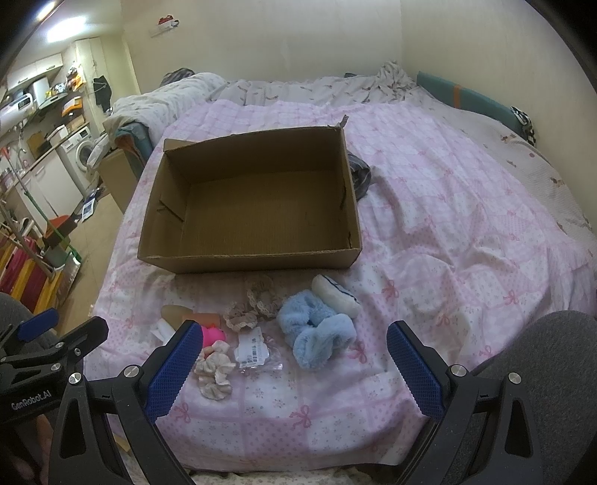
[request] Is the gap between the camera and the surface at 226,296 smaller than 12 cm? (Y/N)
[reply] N.
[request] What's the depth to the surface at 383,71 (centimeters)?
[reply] Approx. 113.2 cm.
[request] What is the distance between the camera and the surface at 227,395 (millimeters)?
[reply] Approx. 202 mm.
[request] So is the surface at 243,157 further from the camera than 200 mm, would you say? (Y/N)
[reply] Y.
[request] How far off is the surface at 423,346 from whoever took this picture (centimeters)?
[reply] Approx. 7.9 cm.
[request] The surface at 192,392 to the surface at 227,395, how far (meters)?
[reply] Approx. 0.041 m.
